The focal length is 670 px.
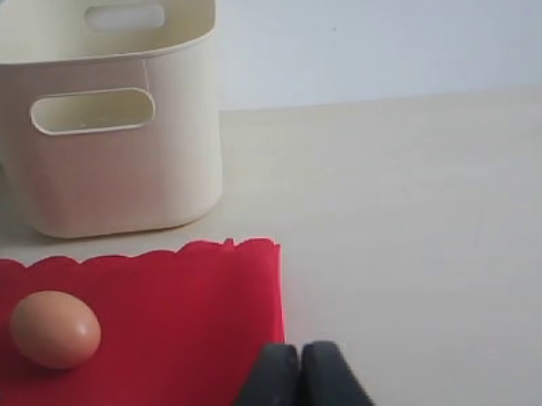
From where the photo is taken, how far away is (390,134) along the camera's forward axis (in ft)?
2.080

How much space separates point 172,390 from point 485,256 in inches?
9.12

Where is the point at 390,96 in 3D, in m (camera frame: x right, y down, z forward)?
(0.127, -0.112, 0.703)

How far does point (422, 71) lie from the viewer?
0.689m

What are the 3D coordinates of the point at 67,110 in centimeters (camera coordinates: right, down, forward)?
(-18.8, -8.6, 62.6)

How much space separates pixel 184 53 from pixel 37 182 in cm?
14.5

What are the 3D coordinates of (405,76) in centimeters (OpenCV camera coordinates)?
(14.0, -13.2, 69.3)

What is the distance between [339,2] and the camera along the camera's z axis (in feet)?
2.137

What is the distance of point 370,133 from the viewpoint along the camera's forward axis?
0.637 metres

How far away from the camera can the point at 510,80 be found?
2.286 ft

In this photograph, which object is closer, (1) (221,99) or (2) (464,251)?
(2) (464,251)

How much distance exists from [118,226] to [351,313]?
19.1cm

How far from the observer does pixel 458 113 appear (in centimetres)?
66.6

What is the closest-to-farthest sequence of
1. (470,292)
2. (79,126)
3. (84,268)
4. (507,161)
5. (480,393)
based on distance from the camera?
(480,393)
(470,292)
(84,268)
(507,161)
(79,126)

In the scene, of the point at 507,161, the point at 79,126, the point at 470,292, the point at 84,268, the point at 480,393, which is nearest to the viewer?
the point at 480,393

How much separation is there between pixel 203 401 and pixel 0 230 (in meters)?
0.262

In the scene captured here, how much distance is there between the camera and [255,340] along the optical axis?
0.387 metres

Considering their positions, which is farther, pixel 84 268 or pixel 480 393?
pixel 84 268

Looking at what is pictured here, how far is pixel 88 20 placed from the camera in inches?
25.32

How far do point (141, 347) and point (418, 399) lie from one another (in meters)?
0.163

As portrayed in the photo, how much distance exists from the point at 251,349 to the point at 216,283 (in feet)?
0.228

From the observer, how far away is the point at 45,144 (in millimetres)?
459

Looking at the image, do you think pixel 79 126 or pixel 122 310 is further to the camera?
pixel 79 126
